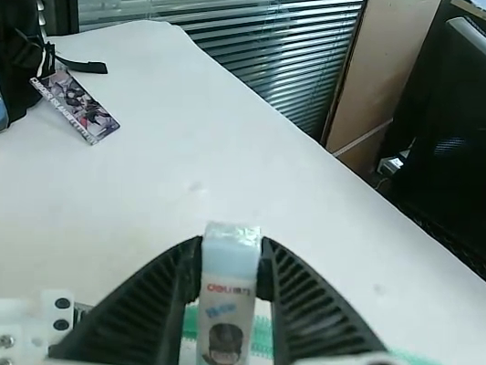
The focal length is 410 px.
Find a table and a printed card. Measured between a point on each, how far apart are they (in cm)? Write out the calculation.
Table: at (221, 147), depth ≈ 55.3 cm
Printed card: at (75, 105), depth ≈ 51.2 cm
Gap across the image ≈ 18.5 cm
Depth gap = 55.3 − 51.2 = 4.1 cm
Distance = √(gap across the image² + depth gap²) = √(18.5² + 4.1²) = 18.9 cm
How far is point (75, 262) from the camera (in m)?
0.386
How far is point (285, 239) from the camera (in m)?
0.465
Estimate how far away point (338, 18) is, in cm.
121.5
